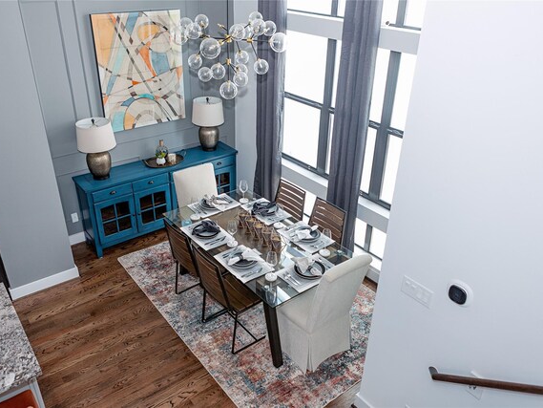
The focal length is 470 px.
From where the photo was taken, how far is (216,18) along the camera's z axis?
20.3 feet

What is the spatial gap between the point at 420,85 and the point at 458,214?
752 mm

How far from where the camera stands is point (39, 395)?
310 cm

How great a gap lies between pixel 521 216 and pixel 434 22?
1.09m

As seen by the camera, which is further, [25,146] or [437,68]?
[25,146]

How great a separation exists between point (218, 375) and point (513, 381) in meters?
2.41

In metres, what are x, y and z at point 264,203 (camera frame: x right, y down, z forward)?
(-0.07, -0.01, 5.21)

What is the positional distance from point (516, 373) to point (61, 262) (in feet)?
14.8

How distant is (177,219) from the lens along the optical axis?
196 inches

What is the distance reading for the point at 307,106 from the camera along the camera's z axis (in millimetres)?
5828

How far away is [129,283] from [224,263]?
166 centimetres

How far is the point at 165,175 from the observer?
19.5 feet

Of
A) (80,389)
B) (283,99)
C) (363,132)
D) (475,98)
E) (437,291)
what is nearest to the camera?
(475,98)

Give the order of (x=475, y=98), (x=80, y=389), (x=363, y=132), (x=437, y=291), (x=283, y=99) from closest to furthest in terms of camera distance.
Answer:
1. (x=475, y=98)
2. (x=437, y=291)
3. (x=80, y=389)
4. (x=363, y=132)
5. (x=283, y=99)

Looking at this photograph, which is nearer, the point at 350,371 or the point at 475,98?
the point at 475,98

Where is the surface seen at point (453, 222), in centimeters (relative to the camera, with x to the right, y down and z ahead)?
(104, 10, 272)

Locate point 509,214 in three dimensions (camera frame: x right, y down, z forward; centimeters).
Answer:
(121, 5, 245)

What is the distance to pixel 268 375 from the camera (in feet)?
13.7

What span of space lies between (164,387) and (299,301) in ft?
4.52

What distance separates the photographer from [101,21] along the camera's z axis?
528cm

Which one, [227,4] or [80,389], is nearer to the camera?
[80,389]

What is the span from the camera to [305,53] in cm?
568

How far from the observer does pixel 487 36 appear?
230 cm
